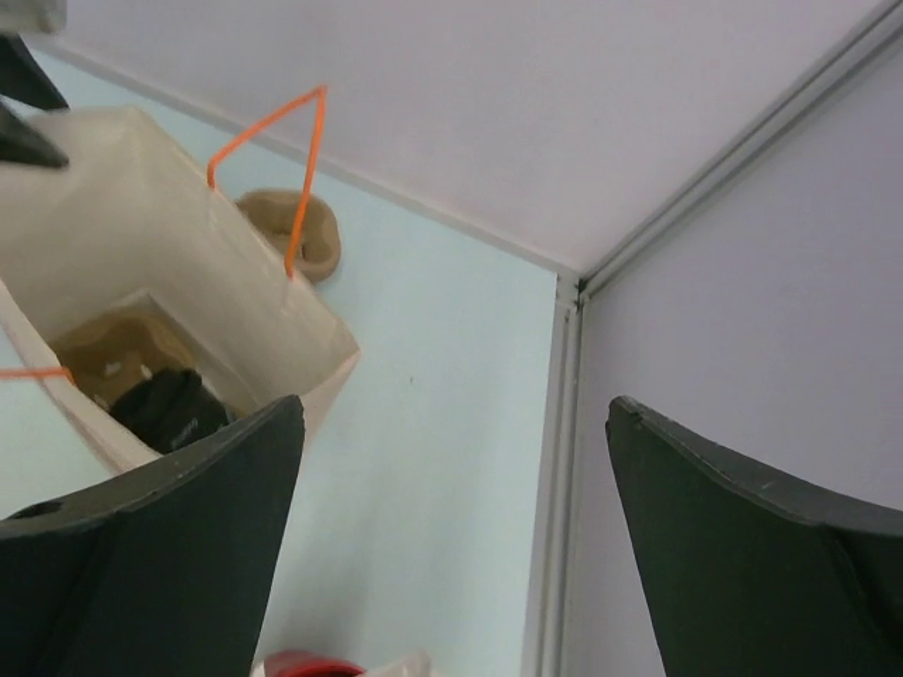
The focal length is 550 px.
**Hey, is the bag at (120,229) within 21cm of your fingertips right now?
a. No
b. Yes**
a. No

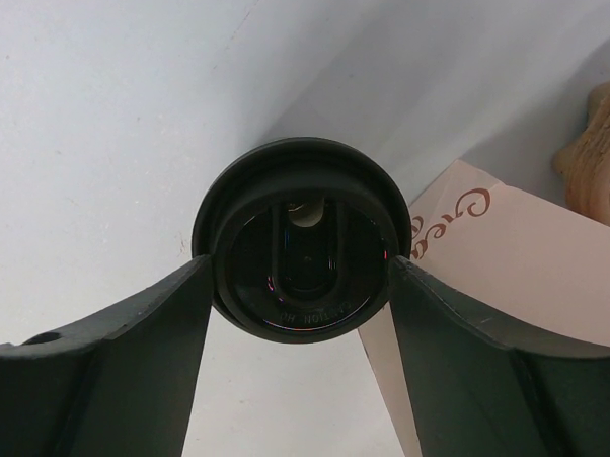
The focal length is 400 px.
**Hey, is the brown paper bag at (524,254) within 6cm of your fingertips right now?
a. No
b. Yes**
a. No

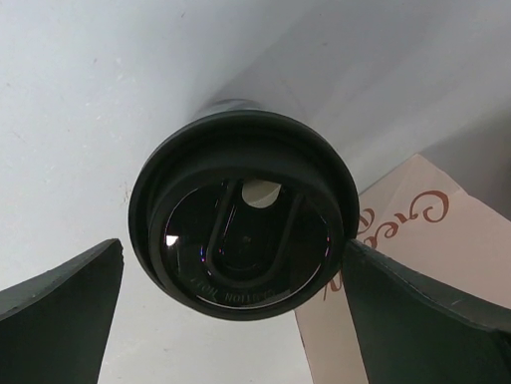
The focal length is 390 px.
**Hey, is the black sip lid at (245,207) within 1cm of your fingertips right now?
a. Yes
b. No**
b. No

